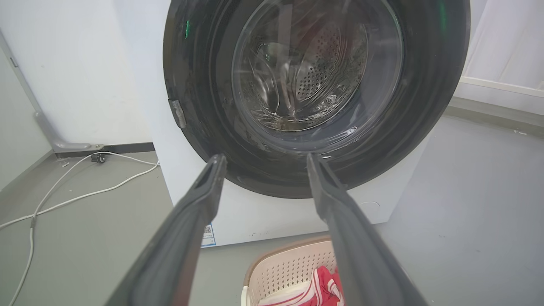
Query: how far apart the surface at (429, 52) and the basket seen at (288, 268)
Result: 52.3 cm.
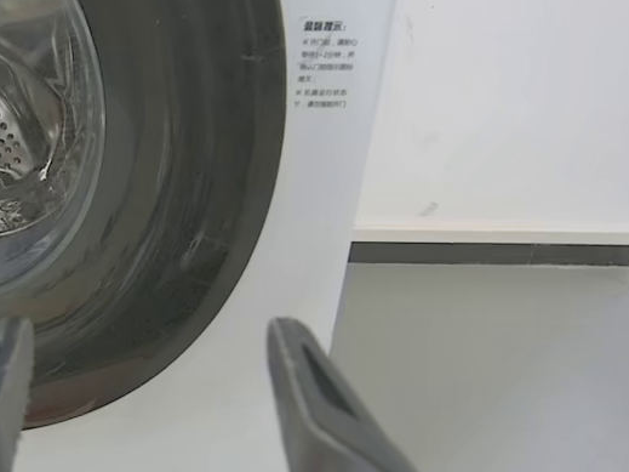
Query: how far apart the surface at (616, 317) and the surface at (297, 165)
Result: 84.3 cm.
